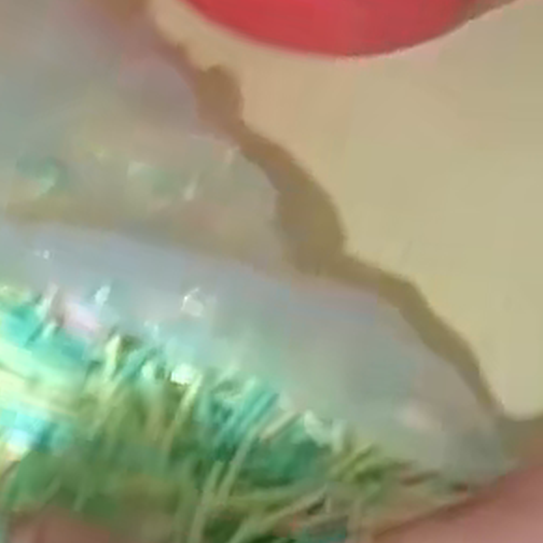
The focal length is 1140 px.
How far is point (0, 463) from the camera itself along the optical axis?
40.3 centimetres

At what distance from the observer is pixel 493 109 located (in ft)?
2.023

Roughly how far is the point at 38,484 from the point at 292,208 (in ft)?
0.598

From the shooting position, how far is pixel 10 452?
1.325 ft

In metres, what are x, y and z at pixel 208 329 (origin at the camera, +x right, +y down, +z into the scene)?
(-0.025, 0.023, 0.446)

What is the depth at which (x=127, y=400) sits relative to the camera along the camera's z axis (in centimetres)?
42.4

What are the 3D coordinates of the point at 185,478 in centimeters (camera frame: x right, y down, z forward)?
(-3.1, 7.5, 41.3)

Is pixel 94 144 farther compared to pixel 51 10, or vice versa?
pixel 51 10

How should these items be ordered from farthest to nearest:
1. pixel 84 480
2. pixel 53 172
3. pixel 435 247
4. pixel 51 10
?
1. pixel 435 247
2. pixel 51 10
3. pixel 53 172
4. pixel 84 480

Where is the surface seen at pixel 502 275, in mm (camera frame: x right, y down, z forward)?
(128, 2, 629)

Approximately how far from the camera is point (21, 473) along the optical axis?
0.395m

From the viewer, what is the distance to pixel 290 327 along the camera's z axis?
460 mm

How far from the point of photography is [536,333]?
2.122ft

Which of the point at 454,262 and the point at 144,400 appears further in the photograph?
the point at 454,262

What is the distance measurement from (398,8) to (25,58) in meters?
0.188

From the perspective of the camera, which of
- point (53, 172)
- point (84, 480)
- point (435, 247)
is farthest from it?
point (435, 247)

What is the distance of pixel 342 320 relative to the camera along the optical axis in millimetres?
475

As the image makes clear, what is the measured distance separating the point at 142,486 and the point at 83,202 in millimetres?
129

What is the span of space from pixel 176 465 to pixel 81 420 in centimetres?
3.8

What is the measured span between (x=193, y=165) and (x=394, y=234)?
155 millimetres

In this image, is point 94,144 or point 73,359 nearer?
point 73,359

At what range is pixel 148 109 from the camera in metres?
0.522

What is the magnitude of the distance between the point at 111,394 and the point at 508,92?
0.306 metres
